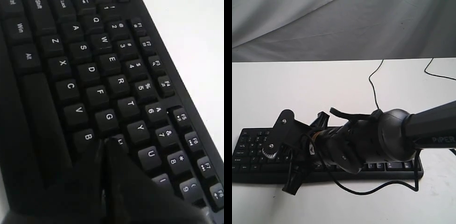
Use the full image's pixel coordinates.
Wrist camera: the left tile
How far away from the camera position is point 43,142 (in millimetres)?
143

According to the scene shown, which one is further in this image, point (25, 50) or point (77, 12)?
point (77, 12)

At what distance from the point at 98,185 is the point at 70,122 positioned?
0.083 m

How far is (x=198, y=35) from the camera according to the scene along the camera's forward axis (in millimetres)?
249

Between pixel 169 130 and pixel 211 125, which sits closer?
pixel 169 130

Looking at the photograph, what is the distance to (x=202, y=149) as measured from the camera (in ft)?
0.571

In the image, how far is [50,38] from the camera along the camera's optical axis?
0.548 feet

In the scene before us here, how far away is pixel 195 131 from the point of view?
0.590ft

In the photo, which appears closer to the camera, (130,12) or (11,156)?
(11,156)

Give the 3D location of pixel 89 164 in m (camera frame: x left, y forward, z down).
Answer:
(0.009, 0.088, 0.020)

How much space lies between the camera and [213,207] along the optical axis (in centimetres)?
16.2

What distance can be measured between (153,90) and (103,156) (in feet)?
0.309

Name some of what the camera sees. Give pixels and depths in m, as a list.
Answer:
- keyboard (92, 70): 0.169 m

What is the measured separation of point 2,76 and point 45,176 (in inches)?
2.85

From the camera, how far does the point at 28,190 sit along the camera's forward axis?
0.442 feet

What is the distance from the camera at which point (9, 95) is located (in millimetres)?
149

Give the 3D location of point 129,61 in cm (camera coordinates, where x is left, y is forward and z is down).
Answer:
(-1.3, 18.1, -4.0)

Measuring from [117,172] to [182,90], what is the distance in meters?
0.128
